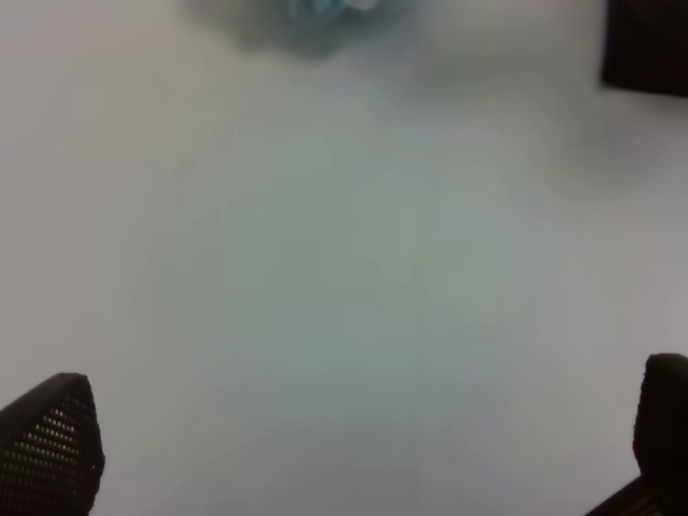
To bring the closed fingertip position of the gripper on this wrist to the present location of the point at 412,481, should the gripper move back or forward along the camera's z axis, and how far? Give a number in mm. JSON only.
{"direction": "forward", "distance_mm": 226}

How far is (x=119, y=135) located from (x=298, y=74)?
124mm

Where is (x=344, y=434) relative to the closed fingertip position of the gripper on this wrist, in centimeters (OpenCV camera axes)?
(-0.5, 6.8, 23.8)

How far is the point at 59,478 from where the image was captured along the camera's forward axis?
10.5 cm

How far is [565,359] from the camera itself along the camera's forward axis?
0.355m

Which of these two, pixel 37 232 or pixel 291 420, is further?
pixel 37 232

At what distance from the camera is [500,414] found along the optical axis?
351 millimetres

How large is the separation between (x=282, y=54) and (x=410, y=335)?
0.208 m

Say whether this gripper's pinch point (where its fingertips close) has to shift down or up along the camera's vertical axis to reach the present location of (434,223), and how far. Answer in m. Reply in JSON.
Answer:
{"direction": "up", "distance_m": 0.049}

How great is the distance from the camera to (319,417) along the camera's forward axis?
0.362 metres

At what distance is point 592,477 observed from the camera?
0.335 meters

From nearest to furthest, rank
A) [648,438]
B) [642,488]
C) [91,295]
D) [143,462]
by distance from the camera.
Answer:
[648,438] < [642,488] < [143,462] < [91,295]

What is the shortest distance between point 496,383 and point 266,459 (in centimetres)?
13.2

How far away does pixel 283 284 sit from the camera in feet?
1.275

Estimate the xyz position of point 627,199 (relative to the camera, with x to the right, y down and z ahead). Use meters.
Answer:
(0.160, -0.034, 0.379)

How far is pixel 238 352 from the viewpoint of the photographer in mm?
380

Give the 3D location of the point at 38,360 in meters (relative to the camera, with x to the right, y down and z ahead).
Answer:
(-0.184, 0.060, 0.394)

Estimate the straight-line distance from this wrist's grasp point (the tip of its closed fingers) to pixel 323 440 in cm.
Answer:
24.9

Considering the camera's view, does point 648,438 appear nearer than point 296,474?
Yes

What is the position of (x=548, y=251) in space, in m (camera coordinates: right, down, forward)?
(0.115, -0.005, 0.375)

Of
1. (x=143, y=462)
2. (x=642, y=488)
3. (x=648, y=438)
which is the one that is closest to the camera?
(x=648, y=438)

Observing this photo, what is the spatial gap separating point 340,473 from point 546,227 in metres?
0.180

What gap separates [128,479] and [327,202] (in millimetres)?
194

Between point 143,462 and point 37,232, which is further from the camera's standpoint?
point 37,232

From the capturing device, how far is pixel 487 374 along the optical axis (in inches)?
14.09

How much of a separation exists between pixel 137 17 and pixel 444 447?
35.3cm

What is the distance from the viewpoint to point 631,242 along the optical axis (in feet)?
1.216
